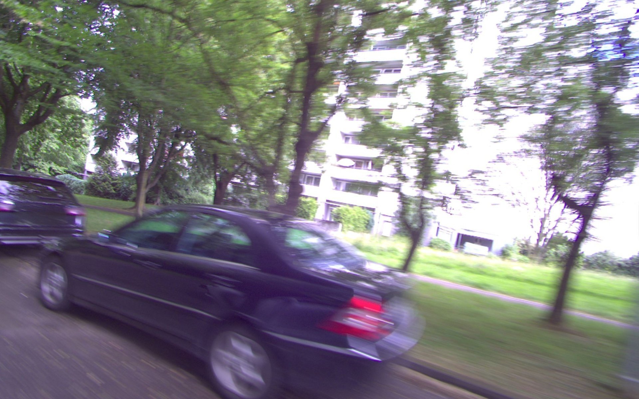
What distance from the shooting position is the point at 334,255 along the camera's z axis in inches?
139

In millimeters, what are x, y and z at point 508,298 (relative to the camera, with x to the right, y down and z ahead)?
(5383, 2480, 9427)

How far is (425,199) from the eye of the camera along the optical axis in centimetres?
744

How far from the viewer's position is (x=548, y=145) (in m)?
6.61

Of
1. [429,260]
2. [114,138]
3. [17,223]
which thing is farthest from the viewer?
[114,138]

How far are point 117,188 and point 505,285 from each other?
3772cm

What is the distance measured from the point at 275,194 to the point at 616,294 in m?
12.3

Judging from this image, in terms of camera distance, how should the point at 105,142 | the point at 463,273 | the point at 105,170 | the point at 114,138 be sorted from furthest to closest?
the point at 105,170, the point at 114,138, the point at 105,142, the point at 463,273

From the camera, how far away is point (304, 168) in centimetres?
564

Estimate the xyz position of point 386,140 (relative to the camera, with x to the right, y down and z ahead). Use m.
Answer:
(1.71, -1.72, 8.62)

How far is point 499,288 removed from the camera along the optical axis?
34.8 feet

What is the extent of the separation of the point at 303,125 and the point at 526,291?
946 cm

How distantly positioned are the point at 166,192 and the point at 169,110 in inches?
1105

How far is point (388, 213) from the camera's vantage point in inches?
1369

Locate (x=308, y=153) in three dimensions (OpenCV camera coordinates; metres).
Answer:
(-0.21, -0.92, 5.67)

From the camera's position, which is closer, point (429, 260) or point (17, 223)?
point (17, 223)

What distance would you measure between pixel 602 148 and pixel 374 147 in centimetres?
445

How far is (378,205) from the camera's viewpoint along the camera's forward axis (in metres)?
34.7

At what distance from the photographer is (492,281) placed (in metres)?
11.8

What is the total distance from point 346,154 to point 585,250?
32.4 meters

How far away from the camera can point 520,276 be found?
1249cm

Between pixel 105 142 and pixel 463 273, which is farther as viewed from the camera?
pixel 105 142

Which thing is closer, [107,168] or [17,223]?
[17,223]
